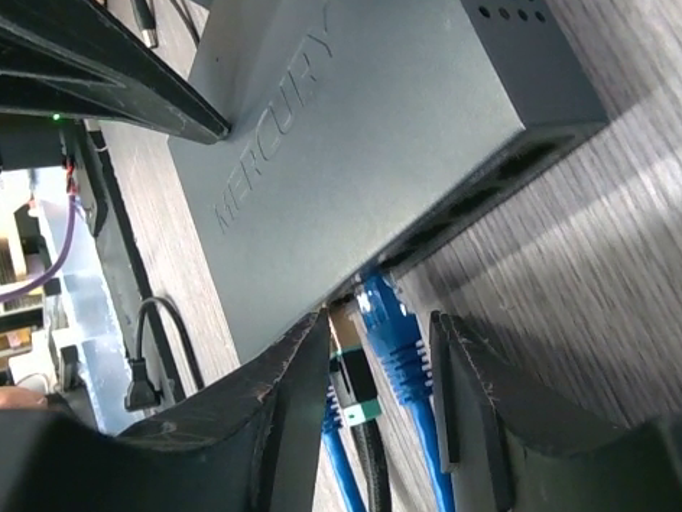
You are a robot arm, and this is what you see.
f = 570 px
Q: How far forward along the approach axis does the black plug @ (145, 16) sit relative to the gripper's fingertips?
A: 20.2 centimeters
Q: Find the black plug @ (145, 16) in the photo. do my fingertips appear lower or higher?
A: lower
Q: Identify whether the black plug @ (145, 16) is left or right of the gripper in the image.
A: left
